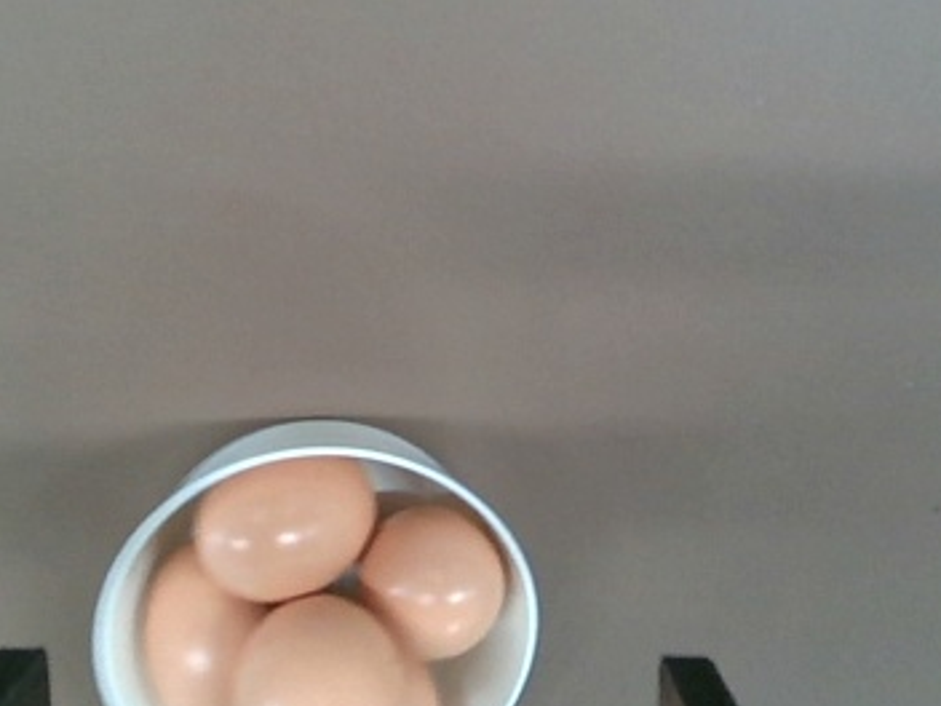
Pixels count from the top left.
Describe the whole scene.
A round, pale container holding several brown eggs sits on a plain grey-brown surface, partly cut off by the bottom of the photo. Two dark gripper tips show at the lower edge, and the rest of the surface is empty.
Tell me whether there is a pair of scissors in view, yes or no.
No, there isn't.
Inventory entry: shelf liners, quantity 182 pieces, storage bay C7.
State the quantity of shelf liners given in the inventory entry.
182 pieces
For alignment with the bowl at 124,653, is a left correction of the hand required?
Yep
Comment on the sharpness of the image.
The image is somewhat soft and grainy.
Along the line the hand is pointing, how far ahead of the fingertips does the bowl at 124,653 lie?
It's 0.114 m.
